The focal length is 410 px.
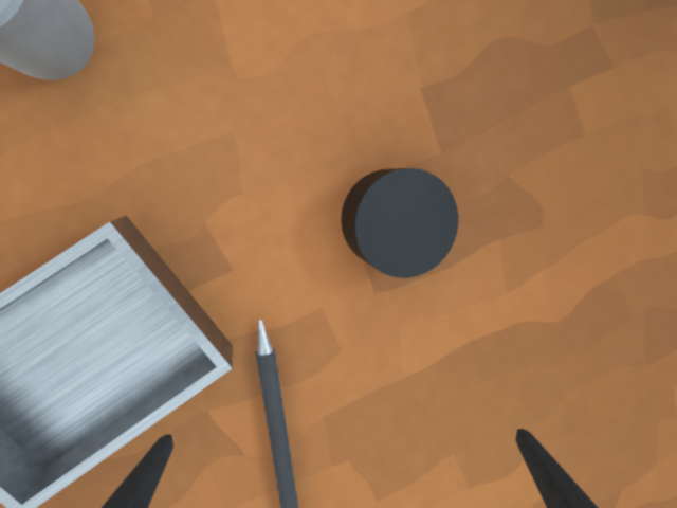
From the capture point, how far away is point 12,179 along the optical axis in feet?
0.503

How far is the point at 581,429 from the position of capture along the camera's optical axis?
0.799 ft

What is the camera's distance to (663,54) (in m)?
0.209

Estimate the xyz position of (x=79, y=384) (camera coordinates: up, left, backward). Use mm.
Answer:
(-54, 106, -170)

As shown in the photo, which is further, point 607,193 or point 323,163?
point 607,193

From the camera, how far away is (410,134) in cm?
18.6

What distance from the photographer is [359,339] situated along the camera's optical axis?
19.9cm

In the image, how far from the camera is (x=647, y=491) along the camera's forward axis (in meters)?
0.267

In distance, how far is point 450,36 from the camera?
0.182 metres

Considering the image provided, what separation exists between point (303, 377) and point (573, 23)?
0.210m

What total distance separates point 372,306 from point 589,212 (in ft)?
0.413

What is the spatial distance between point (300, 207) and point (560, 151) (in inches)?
5.23

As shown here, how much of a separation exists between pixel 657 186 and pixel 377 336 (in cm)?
17.4

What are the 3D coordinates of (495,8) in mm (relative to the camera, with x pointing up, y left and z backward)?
(109, -70, -184)

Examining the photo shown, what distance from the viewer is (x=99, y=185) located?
0.161 metres

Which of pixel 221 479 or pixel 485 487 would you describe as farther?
pixel 485 487

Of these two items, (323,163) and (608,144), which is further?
(608,144)
